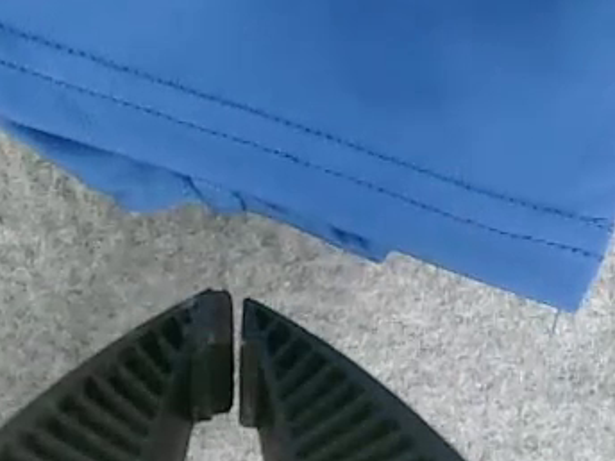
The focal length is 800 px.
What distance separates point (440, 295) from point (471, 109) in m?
0.097

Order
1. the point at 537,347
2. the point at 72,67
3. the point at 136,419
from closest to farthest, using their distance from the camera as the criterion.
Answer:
the point at 136,419 < the point at 72,67 < the point at 537,347

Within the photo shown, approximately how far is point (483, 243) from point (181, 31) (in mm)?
76

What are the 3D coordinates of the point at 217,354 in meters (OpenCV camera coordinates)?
(-0.014, 0.019, 0.125)

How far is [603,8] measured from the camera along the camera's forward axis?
0.156 metres

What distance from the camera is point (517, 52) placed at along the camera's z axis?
16.0 centimetres

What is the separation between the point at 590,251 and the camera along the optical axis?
16.7 cm

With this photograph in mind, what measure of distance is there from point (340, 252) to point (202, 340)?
0.395 ft

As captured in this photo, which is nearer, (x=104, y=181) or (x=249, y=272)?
(x=104, y=181)

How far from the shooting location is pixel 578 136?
164mm

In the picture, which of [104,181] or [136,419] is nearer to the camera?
[136,419]

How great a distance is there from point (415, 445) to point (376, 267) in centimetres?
14.5

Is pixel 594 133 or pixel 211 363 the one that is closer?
pixel 211 363

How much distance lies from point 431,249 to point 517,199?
0.020 meters

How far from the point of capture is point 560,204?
166 millimetres

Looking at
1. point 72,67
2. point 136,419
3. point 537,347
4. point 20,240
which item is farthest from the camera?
point 537,347

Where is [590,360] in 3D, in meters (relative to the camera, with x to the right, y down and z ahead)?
(0.090, 0.041, 0.262)

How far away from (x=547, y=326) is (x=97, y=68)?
0.164 metres

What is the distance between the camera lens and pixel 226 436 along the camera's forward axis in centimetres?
25.9

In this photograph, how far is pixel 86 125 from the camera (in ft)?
0.540

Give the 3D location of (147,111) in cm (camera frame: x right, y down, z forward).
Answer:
(-3.3, -2.5, 16.5)

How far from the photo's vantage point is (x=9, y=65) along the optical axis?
0.160 m

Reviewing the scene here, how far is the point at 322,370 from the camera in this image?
118mm
